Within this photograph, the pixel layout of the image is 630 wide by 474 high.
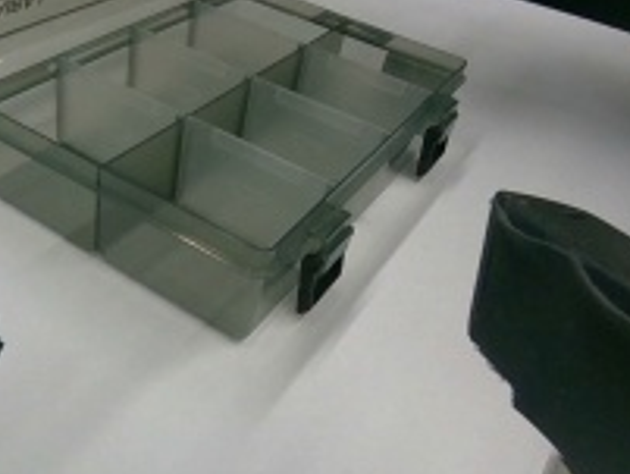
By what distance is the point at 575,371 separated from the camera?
0.302 ft

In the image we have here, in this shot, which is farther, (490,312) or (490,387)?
(490,387)

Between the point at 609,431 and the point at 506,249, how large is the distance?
0.027m

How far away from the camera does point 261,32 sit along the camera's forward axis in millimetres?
333

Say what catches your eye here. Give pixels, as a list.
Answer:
- box (227, 133)

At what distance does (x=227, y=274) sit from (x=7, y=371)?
2.94 inches

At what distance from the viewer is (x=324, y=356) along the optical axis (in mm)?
233

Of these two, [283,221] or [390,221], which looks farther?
[390,221]

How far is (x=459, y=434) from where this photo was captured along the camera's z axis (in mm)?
221

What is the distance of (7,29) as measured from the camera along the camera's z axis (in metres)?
0.242

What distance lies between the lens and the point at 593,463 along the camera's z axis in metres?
0.090

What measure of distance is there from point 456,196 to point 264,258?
0.154 m

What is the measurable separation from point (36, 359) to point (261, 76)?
0.159 meters

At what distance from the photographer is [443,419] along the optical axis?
8.80 inches

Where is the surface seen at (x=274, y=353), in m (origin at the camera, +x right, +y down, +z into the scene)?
(-0.014, 0.039, 0.228)

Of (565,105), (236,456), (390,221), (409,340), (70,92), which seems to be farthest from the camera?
(565,105)

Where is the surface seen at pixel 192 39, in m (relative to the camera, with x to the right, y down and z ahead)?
(-0.063, -0.101, 0.346)

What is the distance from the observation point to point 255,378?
0.218m
